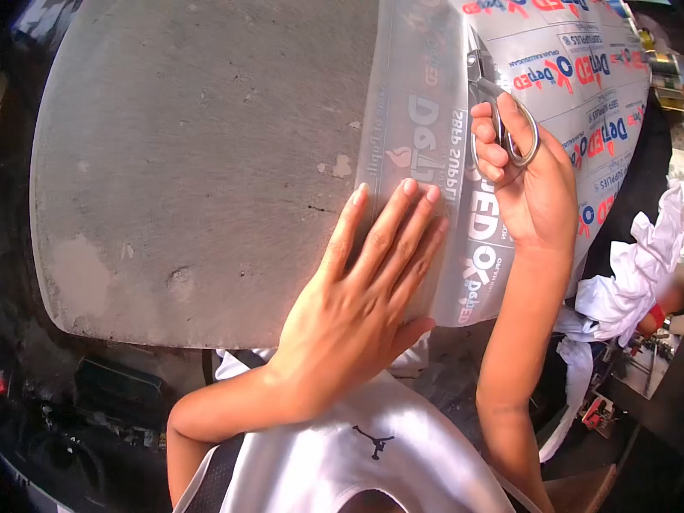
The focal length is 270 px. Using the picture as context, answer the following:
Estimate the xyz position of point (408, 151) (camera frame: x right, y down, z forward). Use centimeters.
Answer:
(5.4, -8.6, 20.0)

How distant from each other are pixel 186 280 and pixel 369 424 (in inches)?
10.53

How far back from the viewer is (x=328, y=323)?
0.189 metres

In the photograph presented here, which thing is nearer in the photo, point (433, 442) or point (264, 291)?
point (264, 291)

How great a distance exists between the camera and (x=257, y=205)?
179mm

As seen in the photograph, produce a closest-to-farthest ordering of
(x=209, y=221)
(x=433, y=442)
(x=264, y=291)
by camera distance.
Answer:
(x=209, y=221) < (x=264, y=291) < (x=433, y=442)

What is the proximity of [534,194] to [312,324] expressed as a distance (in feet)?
0.634

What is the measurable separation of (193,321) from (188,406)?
151mm

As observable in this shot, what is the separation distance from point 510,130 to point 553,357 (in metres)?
1.253

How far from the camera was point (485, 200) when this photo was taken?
0.236m

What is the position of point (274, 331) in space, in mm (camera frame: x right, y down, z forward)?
(-56, 62, 208)

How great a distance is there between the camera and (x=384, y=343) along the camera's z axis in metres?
0.207

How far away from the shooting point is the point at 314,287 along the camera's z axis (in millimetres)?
195

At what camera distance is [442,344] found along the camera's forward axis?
4.308ft

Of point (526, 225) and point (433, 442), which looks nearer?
point (526, 225)

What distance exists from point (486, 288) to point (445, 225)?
9.9cm

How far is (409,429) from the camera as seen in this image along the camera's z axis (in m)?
0.260

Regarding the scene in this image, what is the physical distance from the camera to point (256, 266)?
19.0 centimetres

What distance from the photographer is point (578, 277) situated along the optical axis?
15.23 inches

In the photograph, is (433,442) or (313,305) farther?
(433,442)

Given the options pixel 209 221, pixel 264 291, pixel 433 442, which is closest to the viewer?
pixel 209 221

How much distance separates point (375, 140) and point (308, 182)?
2.43 inches

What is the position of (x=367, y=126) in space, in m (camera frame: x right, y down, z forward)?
(0.019, -0.099, 0.184)
